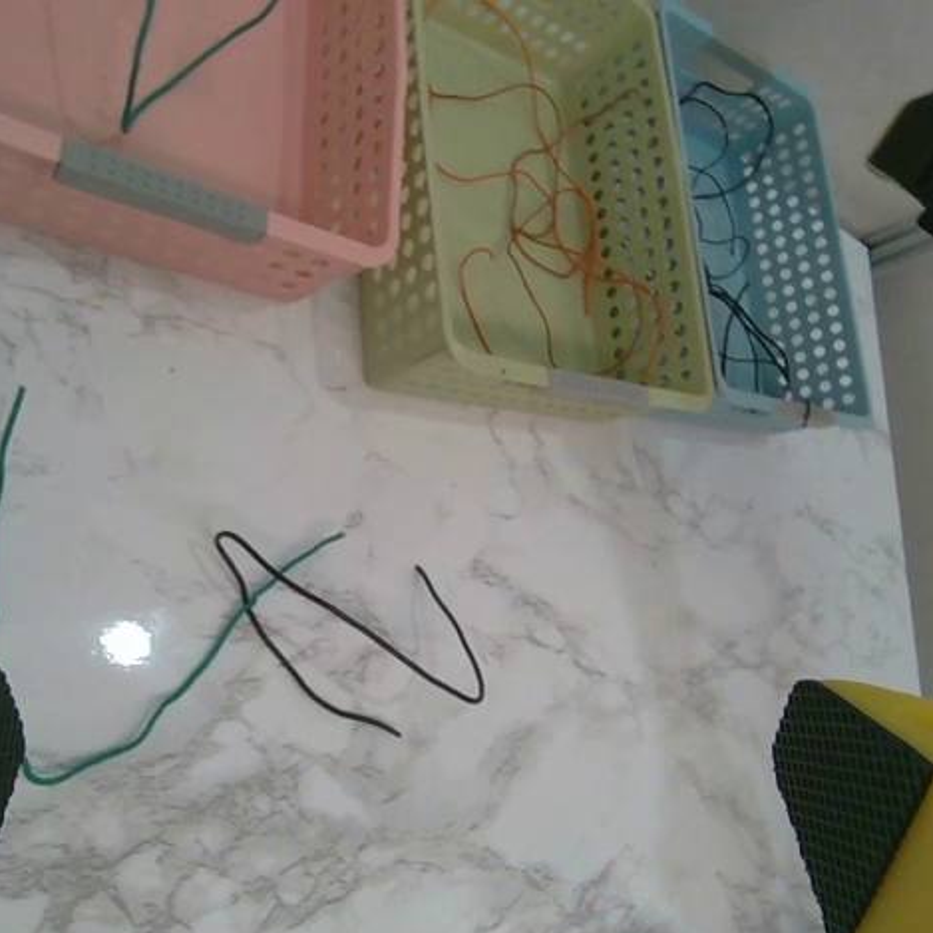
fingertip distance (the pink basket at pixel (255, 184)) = 369 millimeters
